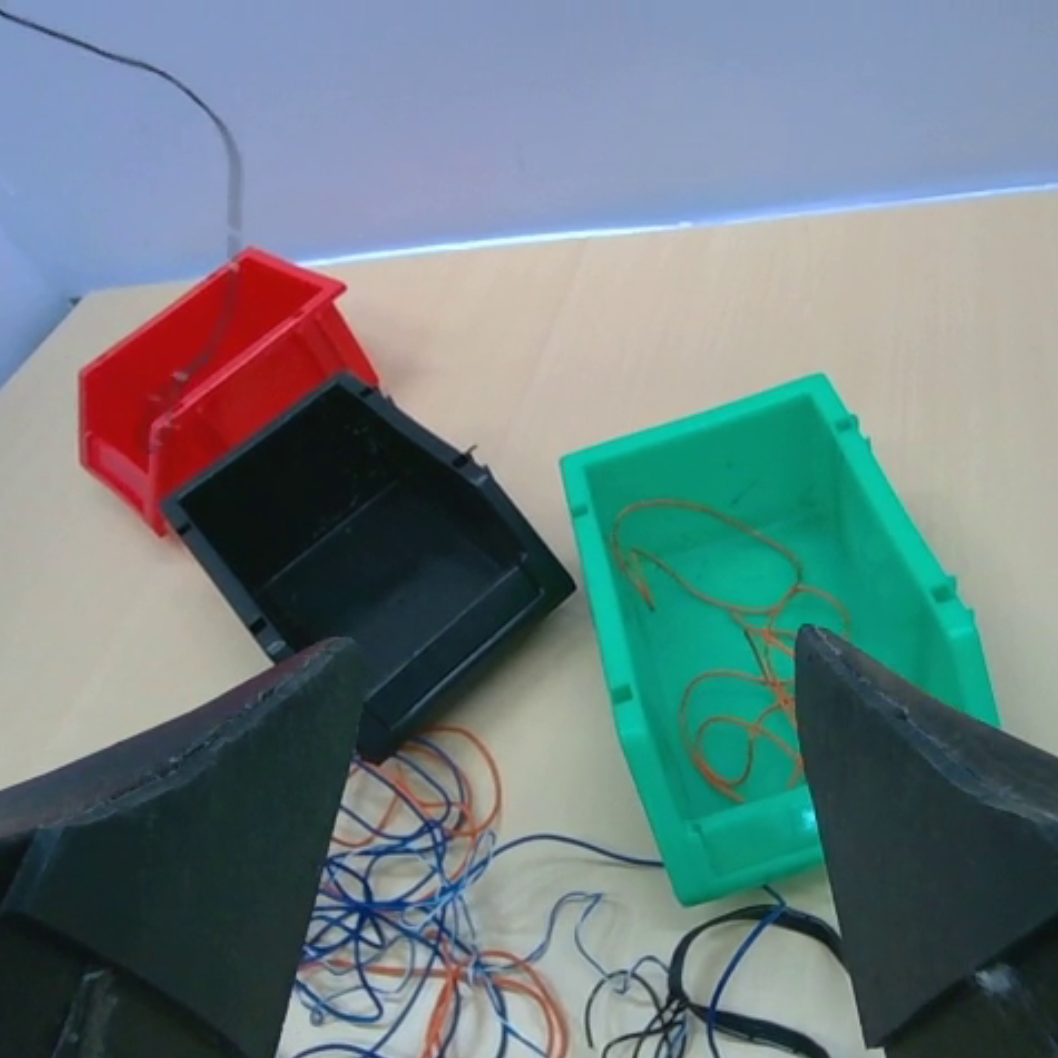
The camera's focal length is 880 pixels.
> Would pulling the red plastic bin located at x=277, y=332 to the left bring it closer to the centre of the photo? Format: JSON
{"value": "no"}
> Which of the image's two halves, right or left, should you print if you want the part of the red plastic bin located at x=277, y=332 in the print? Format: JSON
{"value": "left"}
